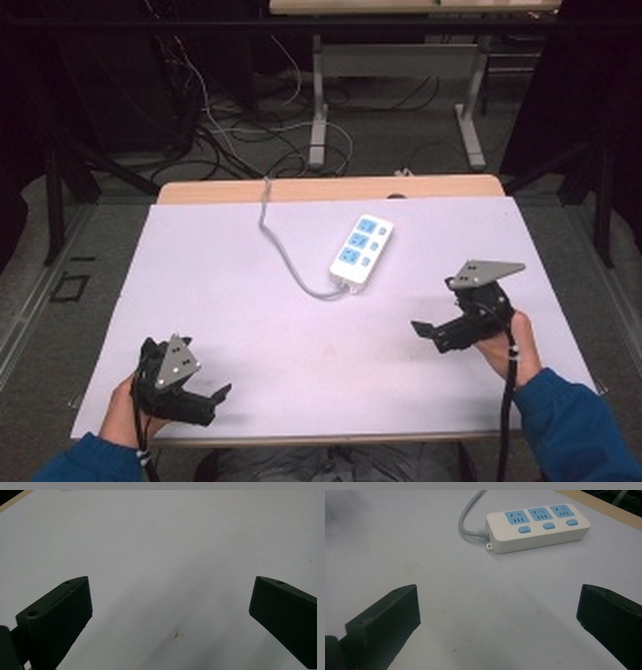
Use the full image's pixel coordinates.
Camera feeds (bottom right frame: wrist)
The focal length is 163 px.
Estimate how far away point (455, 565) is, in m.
0.247
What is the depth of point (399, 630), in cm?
7.4
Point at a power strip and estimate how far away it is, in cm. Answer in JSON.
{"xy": [537, 525], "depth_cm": 26.0}
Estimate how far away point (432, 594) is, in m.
0.218
